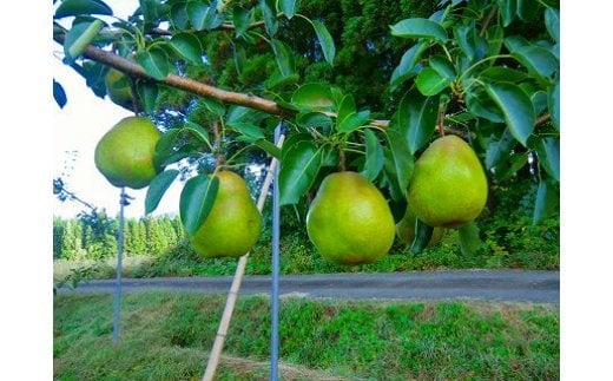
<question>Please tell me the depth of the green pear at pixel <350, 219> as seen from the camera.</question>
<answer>1016 mm</answer>
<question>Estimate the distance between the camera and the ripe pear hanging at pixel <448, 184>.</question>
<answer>1005 mm</answer>
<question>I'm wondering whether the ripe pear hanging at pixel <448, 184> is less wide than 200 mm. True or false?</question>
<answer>true</answer>
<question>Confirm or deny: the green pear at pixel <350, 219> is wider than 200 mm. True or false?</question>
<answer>false</answer>
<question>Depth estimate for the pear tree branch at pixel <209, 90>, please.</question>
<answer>1057 mm</answer>
